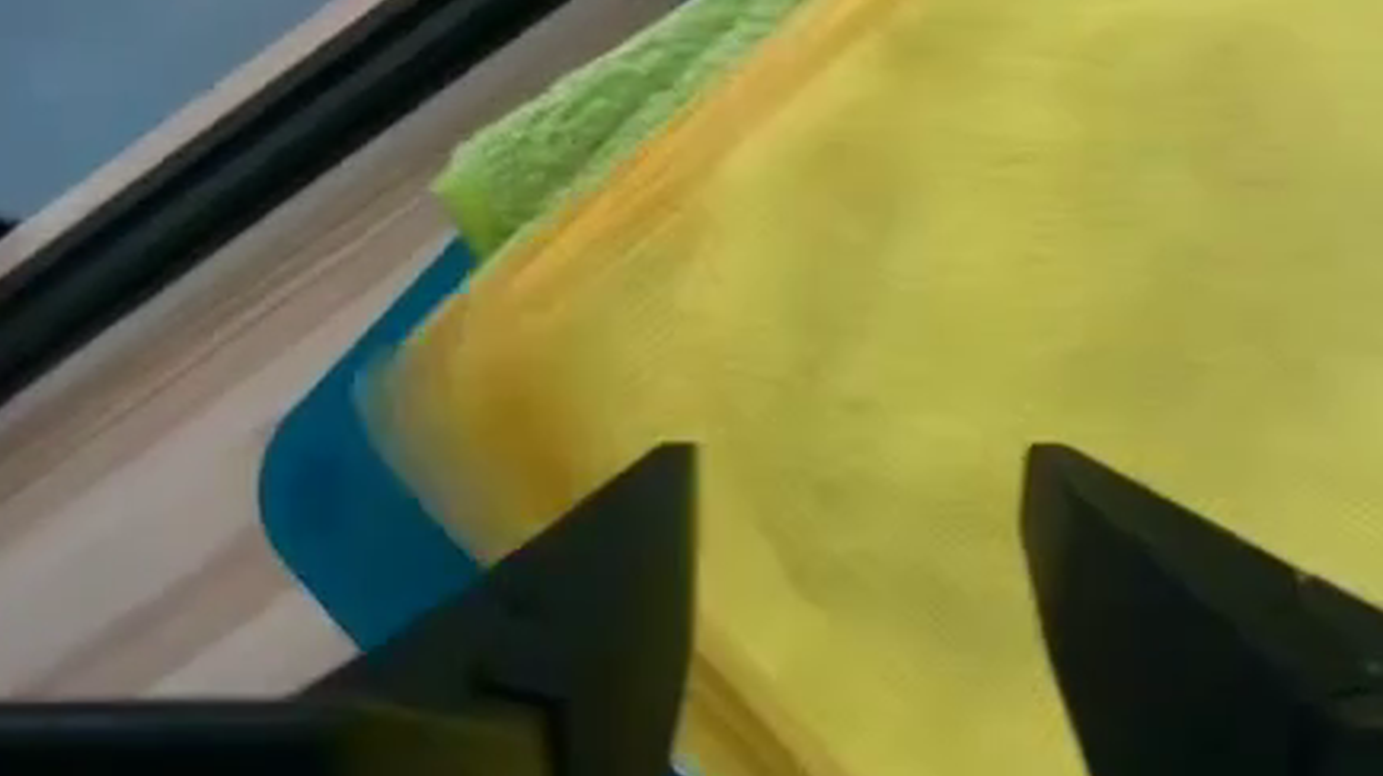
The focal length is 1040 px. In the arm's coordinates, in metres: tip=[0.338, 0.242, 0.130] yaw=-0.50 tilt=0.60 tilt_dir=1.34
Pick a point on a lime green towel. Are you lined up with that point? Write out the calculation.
Lime green towel: at (621, 100)
Going straight down, the gripper lands at: (917, 515)
Error right in the picture ≈ -0.062 m
Error up in the picture ≈ 0.091 m
Picture right, in the arm's axes = (cos(yaw), sin(yaw)) = (cos(-0.50), sin(-0.50)) = (0.878, -0.479)
Picture up, in the arm's axes = (-sin(yaw), cos(yaw)) = (0.479, 0.878)
Move = error right * picture right + error up * picture up = -0.062 * (0.878, -0.479) + 0.091 * (0.479, 0.878) = (-0.011, 0.110) m
Goal = tip + move = (0.338, 0.242) + (-0.011, 0.110) = (0.327, 0.352) m
Distance to move = sqrt((-0.011)^2 + 0.110^2) = 0.111 m
Lined up (within 0.02 m)? 0.111 >= 0.02, so no
